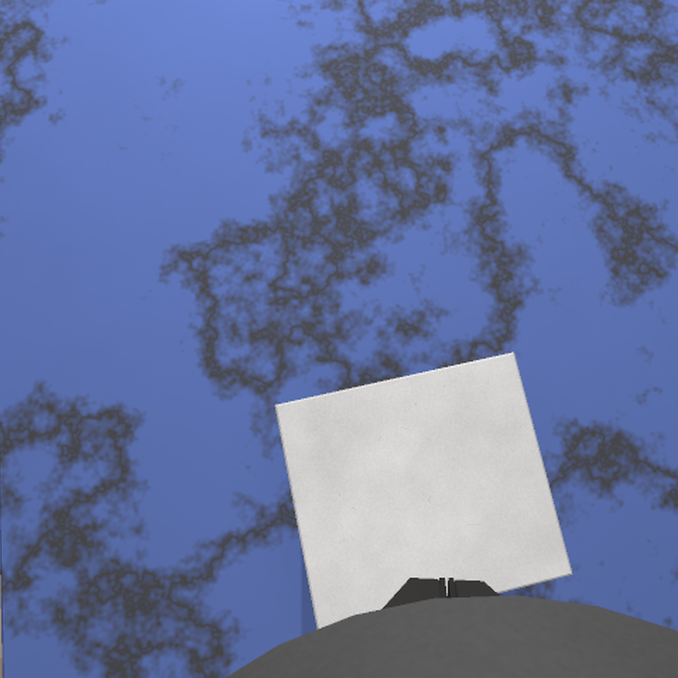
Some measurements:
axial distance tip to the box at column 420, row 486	10 cm.
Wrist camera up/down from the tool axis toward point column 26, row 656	Down.
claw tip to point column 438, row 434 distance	11 cm.
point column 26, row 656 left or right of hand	Left.
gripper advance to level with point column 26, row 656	15 cm.
